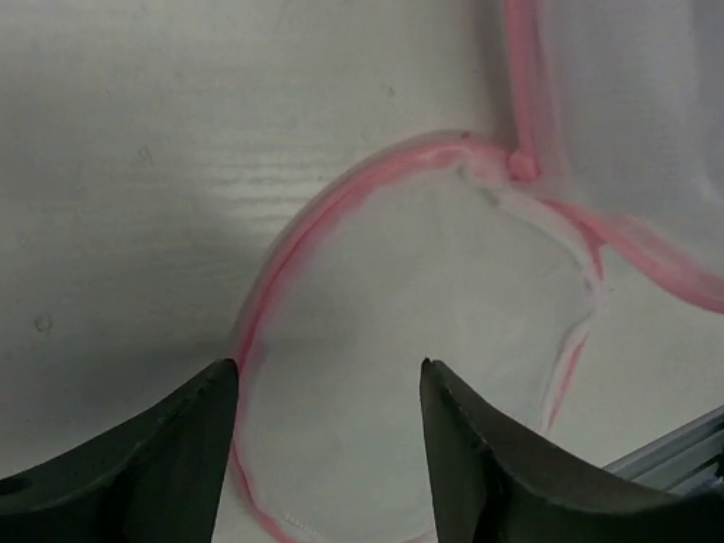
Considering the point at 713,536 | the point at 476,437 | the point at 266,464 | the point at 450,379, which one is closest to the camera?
the point at 713,536

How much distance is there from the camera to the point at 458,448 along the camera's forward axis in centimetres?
10.0

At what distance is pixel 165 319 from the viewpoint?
15.0 centimetres

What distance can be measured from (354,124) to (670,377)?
10.22 inches

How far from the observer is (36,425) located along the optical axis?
0.14 metres

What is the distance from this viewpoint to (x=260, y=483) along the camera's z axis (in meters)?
0.19

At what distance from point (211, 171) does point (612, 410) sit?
0.25 m

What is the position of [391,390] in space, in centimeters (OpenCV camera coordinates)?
(1.1, 4.3, 20.3)

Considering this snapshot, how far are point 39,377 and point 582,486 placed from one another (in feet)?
0.42

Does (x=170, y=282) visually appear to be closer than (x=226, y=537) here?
Yes

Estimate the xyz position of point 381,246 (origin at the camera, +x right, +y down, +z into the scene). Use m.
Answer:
(0.006, -0.008, 0.180)

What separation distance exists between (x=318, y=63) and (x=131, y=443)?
0.11 m

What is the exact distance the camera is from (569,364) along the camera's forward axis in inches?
10.16

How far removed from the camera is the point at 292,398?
0.594ft

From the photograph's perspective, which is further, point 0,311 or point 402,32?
point 402,32

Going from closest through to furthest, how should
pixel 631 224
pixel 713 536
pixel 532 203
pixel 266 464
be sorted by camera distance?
pixel 713 536, pixel 266 464, pixel 532 203, pixel 631 224

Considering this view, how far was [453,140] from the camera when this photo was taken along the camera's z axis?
0.595 feet

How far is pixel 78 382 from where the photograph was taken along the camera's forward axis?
14.4 centimetres

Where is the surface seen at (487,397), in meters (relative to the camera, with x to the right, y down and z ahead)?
(0.053, 0.053, 0.234)

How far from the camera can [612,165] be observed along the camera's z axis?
0.23 metres

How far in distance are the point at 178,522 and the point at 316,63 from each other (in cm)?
11.4

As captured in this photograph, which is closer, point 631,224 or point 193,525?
point 193,525

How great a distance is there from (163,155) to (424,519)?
0.607 feet
